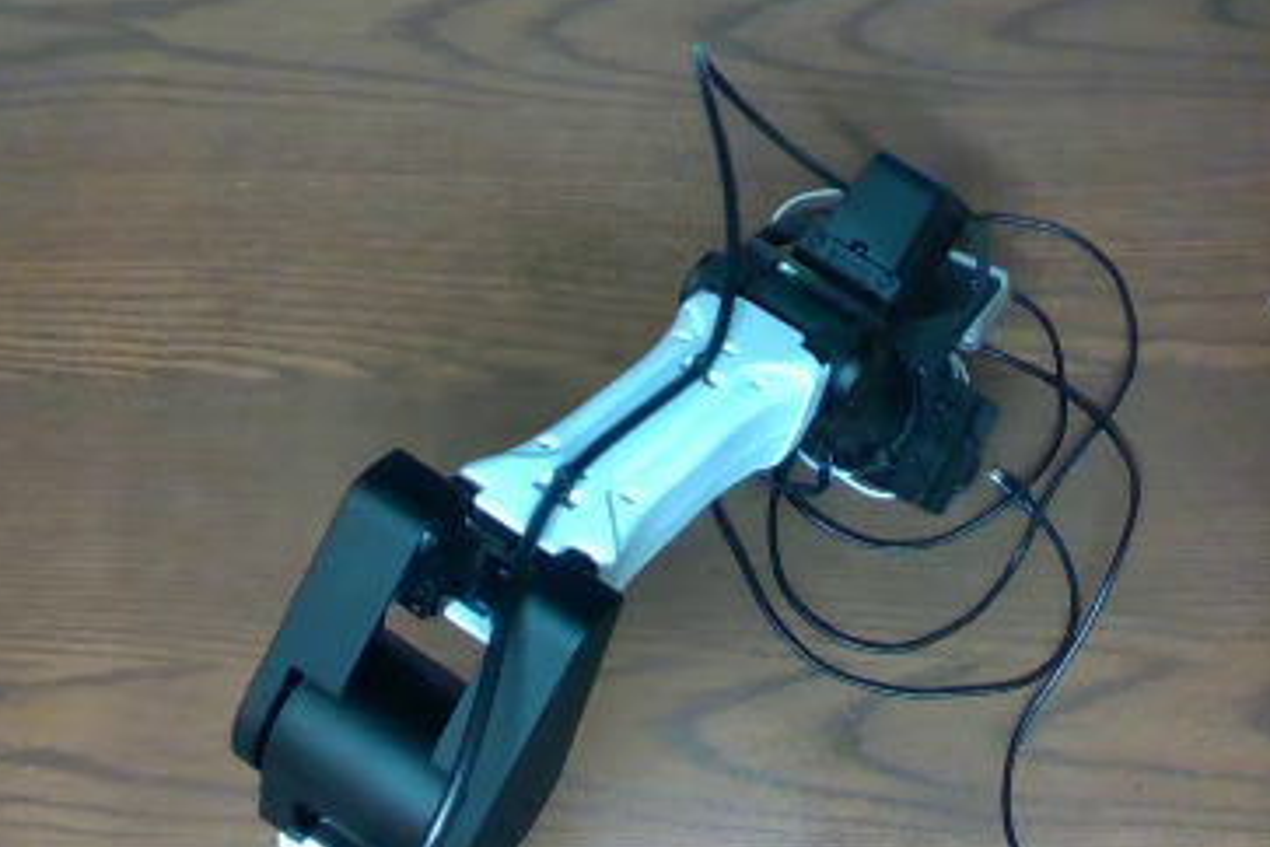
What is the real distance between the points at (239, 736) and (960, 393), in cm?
41.5
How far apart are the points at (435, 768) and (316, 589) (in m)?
0.067
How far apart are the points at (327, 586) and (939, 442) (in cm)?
38.3
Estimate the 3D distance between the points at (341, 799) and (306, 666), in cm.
4.4
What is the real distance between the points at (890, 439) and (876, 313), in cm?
14.7
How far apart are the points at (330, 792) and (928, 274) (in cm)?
36.9
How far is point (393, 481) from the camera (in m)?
0.498
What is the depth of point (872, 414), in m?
0.760
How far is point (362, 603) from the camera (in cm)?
49.5
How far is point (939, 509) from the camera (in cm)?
81.3
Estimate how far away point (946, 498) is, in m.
0.813
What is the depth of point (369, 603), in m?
0.494
